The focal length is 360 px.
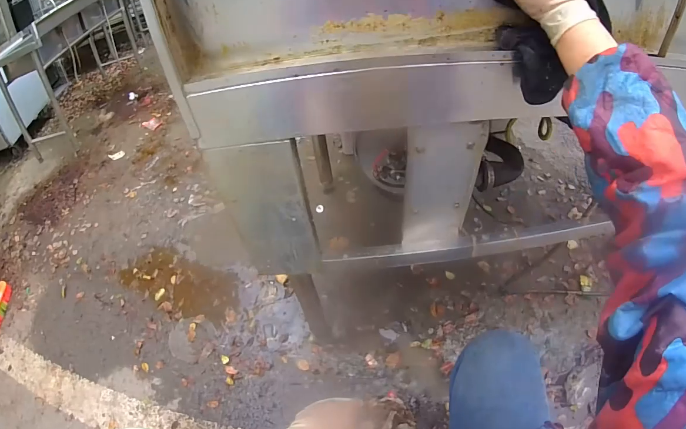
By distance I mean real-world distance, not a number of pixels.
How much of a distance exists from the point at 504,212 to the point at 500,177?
0.670m

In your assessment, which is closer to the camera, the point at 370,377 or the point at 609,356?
the point at 609,356

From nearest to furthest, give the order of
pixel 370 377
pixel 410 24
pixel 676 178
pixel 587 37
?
pixel 676 178 < pixel 587 37 < pixel 410 24 < pixel 370 377

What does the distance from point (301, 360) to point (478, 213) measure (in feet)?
2.525

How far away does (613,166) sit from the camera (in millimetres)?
238

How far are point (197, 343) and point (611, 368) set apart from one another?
1.060m

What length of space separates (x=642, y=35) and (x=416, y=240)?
1.646 feet

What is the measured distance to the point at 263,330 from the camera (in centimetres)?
101.7

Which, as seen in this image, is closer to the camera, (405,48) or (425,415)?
(405,48)

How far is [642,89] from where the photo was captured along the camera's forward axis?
8.34 inches

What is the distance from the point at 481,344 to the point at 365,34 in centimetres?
49.6

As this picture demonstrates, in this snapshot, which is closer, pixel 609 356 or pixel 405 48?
pixel 609 356

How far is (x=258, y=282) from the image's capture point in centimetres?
112.8

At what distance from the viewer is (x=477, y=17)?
0.344 metres

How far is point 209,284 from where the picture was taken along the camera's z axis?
113.9 centimetres

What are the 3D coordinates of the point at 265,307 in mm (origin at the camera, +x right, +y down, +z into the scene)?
(-237, 289, 1064)

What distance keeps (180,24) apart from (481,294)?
1014 millimetres

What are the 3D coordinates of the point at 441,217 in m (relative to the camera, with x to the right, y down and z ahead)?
(0.160, 0.007, 0.571)

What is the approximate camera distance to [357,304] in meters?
1.040

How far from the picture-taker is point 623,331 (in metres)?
0.187

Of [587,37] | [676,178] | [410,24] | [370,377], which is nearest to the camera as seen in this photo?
[676,178]

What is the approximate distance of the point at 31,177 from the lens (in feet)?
5.734

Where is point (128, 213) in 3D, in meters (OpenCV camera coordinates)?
(-0.971, 0.018, 1.420)
